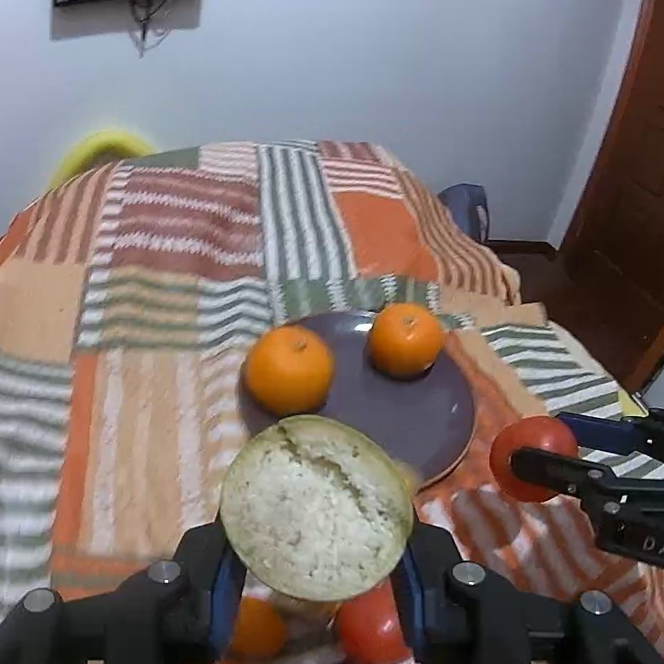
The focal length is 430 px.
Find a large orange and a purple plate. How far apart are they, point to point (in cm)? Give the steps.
Large orange: at (289, 367), depth ≈ 31.0 cm
Purple plate: at (421, 421), depth ≈ 34.4 cm
Difference across the image ≈ 11.3 cm
Depth difference = 34.4 - 31.0 = 3.4 cm
Straight-line distance = sqrt(difference across the image^2 + depth difference^2) = sqrt(11.3^2 + 3.4^2) = 11.8 cm
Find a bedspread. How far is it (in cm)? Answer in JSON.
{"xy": [78, 430], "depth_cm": 29.8}
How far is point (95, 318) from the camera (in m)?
0.365
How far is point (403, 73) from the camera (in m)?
1.157
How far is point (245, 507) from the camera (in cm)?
8.9
